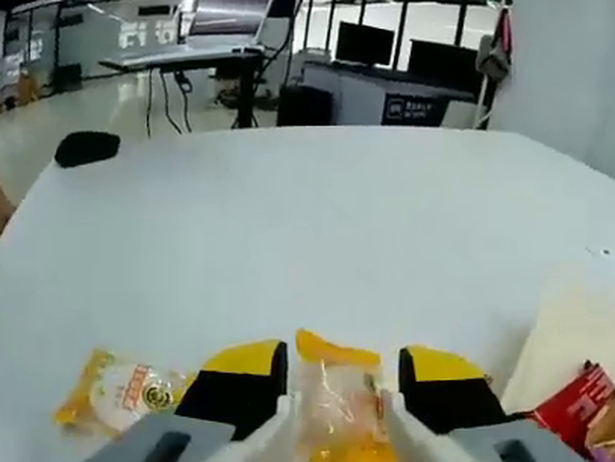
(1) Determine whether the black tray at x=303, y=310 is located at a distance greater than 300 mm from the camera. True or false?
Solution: I can't tell, because I don't see any black tray.
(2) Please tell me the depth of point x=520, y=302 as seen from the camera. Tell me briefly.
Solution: 197 mm from the camera.
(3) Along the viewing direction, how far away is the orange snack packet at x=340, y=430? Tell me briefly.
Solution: That's 104 mm.
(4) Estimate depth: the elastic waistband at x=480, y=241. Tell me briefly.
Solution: I don't see any elastic waistband in this image.
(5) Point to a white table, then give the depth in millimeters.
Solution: x=291, y=232, 258 mm
